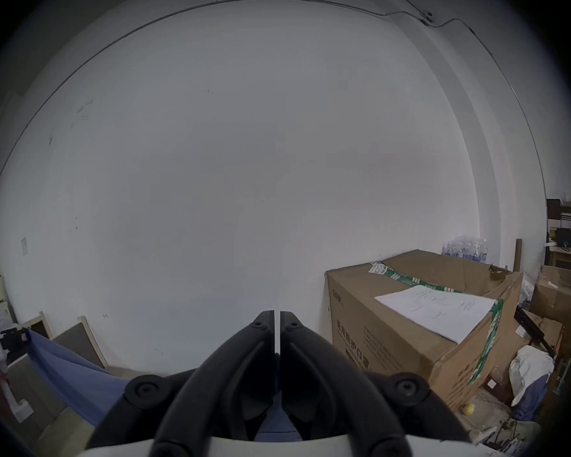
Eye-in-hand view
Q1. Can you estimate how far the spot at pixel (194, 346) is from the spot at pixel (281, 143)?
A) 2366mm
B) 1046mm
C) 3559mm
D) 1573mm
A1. B)

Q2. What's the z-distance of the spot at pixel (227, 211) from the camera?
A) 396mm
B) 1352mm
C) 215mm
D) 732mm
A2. D)

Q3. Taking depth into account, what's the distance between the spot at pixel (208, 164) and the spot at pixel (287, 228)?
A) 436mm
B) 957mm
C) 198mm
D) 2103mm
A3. A)

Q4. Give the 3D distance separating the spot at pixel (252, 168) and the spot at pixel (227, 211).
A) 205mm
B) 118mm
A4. A)

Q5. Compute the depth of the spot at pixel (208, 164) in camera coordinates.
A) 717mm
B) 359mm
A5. A)

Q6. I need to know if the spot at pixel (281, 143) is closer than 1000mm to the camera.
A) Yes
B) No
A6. A)

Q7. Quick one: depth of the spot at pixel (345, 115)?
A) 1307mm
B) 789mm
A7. B)

